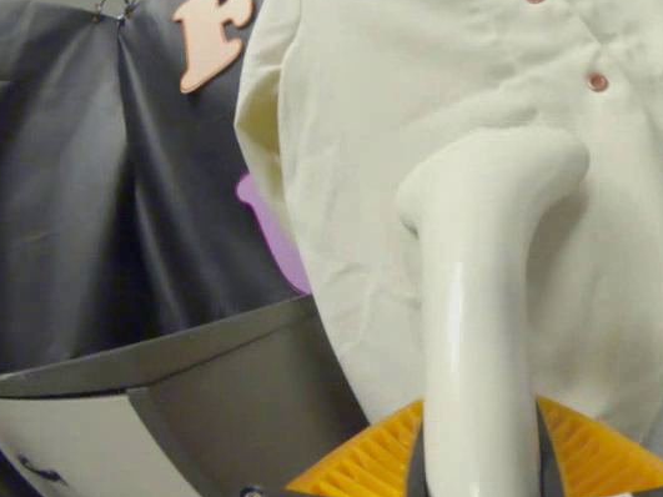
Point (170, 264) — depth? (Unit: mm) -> ~755mm
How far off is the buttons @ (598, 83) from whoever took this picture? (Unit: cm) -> ~20.9cm
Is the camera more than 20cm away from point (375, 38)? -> yes
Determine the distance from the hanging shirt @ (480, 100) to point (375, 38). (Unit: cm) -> ~10.4cm
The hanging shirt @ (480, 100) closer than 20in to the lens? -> yes
